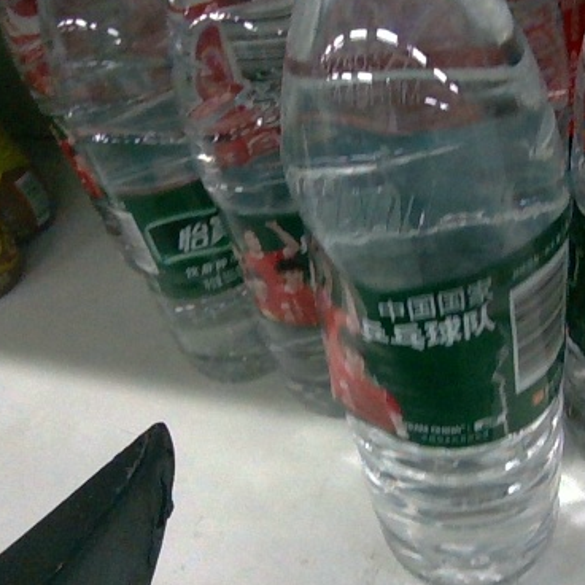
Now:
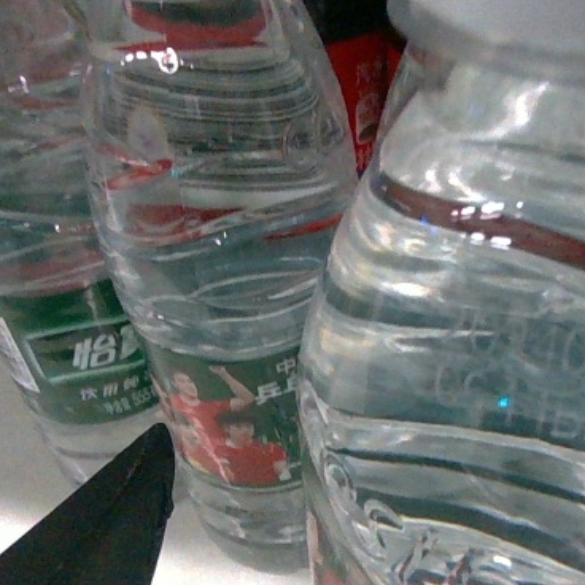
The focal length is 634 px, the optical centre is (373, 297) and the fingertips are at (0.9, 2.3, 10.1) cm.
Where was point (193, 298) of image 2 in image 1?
[247, 166]
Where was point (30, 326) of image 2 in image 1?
[149, 218]
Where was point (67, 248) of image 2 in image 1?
[170, 159]
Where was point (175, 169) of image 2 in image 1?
[236, 93]
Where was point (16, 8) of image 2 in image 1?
out of view
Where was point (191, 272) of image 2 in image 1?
[246, 149]
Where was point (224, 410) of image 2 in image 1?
[280, 259]
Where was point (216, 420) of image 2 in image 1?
[276, 269]
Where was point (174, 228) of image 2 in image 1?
[232, 121]
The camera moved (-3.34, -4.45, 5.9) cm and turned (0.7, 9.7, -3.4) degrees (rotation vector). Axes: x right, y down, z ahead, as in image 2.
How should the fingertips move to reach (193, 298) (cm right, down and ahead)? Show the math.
Same point in image 1: (247, 166)
Lens distortion: small
Corrected for the turn = (247, 166) rotated by (-0.7, -9.7, 3.4) degrees = (139, 157)
Parallax in y = 157 - 298 = -141 px
Pixels from centre = 157 - 297 = -140 px
Depth = (focal length * move down - pixels from centre * move ahead) / parallax = (634 * (-4.45) - (-140) * 5.9) / (-141) = (-2821.3 - (-826)) / (-141) = -1995.3 / (-141) = 14.2 cm
Right of the camera = (x - centre x) * depth / focal length = (193 - 373) * 14.2 / 634 = -4.0 cm
Down from the camera = (y - centre y) * depth / focal length = (298 - 297) * 14.2 / 634 = 0.0 cm
From the fingertips = (right, down, depth) - fingertips = (-4.0, 0.0, 14.2) - (0.9, 2.3, 10.1) = (-4.9, -2.3, 4.1) cm
Between the fingers? no
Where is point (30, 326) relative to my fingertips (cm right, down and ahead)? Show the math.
Same point in image 1: (149, 218)
Lens distortion: small
Corrected for the turn = (149, 218) rotated by (-0.7, -9.7, 3.4) degrees = (25, 202)
Parallax in y = 202 - 326 = -124 px
Pixels from centre = 202 - 297 = -95 px
Depth = (focal length * move down - pixels from centre * move ahead) / parallax = (634 * (-4.45) - (-95) * 5.9) / (-124) = (-2821.3 - (-560.5)) / (-124) = -2260.8 / (-124) = 18.2 cm
Right of the camera = (x - centre x) * depth / focal length = (30 - 373) * 18.2 / 634 = -9.8 cm
Down from the camera = (y - centre y) * depth / focal length = (326 - 297) * 18.2 / 634 = 0.8 cm
From the fingertips = (right, down, depth) - fingertips = (-9.8, 0.8, 18.2) - (0.9, 2.3, 10.1) = (-10.7, -1.5, 8.1) cm
Between the fingers? no
